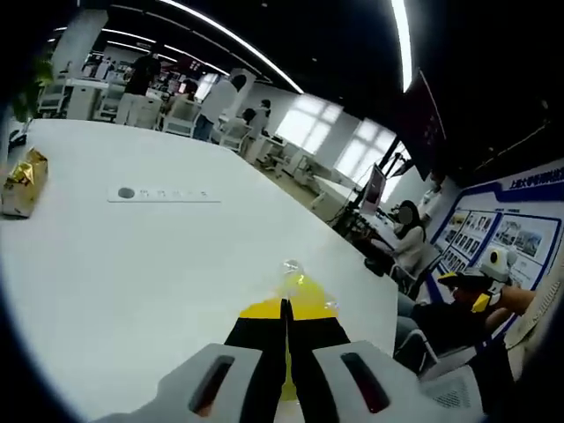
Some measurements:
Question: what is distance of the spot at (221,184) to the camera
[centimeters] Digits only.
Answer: 58.5

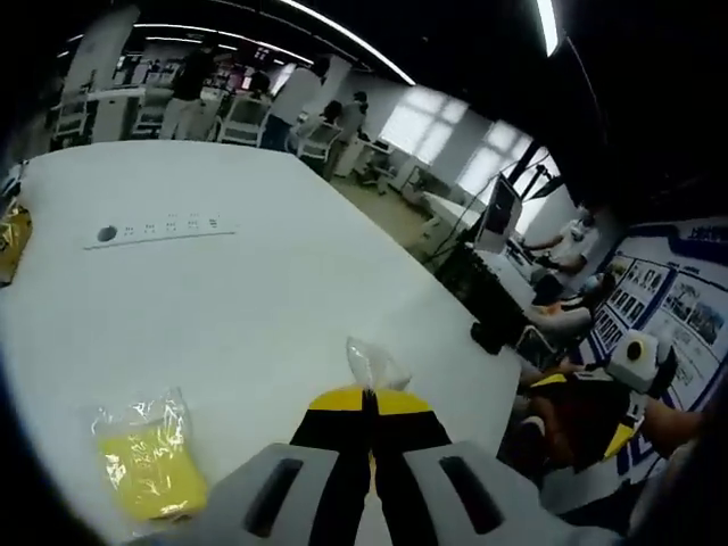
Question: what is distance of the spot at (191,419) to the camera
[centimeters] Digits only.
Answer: 14.9

